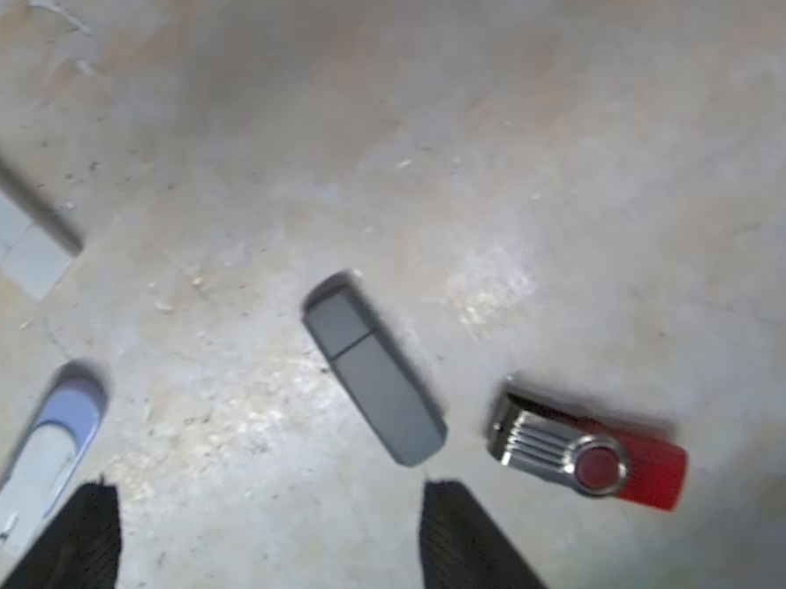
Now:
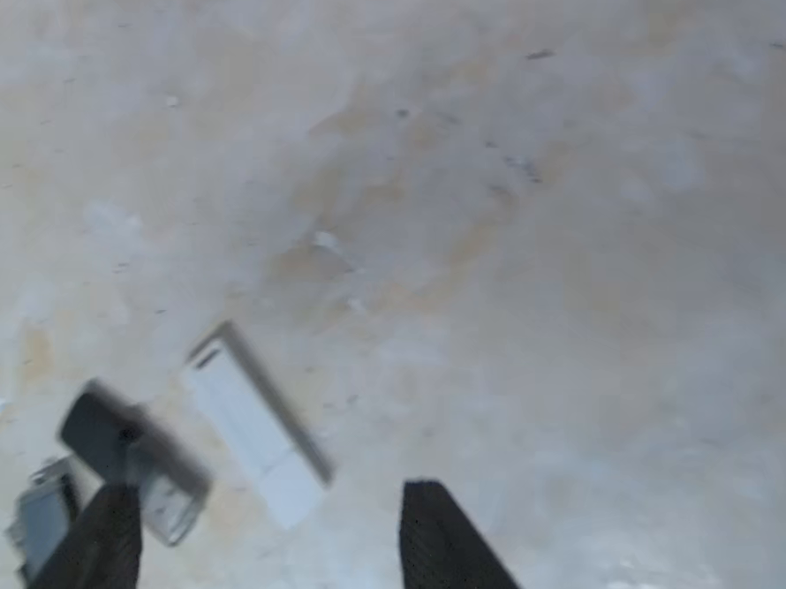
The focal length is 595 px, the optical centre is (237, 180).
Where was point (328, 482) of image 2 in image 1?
[78, 249]
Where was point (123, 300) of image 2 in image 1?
out of view
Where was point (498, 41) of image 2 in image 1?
out of view
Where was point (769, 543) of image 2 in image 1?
[466, 232]
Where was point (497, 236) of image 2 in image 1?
out of view
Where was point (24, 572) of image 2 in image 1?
out of view
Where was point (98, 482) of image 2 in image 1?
out of view
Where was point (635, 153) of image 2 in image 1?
out of view
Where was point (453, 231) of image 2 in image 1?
out of view
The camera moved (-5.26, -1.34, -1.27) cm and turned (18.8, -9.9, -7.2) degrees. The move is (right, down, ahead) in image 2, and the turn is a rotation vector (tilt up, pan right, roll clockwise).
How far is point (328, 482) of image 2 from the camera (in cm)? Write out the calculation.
In image 1: (78, 249)
Lens distortion: small, but non-square pixels can throw off triangulation
Estimated depth: about 18.7 cm
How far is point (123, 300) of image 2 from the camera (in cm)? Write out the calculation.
In image 1: out of view, so can't triangulate
Estimated depth: about 21.3 cm
